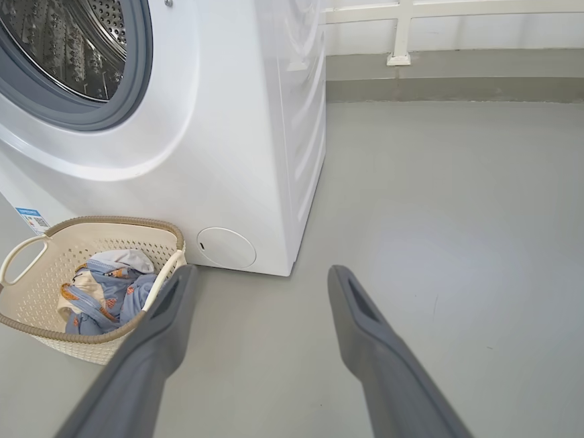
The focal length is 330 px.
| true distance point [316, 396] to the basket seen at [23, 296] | 47 centimetres. |
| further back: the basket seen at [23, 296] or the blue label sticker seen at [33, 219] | The blue label sticker. |
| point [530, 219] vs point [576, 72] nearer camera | Point [530, 219]. |
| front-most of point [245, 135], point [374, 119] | Point [245, 135]. |
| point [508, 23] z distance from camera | 109 centimetres. |
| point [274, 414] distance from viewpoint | 42 centimetres. |
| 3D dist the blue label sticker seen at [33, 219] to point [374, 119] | 90 centimetres. |
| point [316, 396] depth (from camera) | 44 centimetres. |
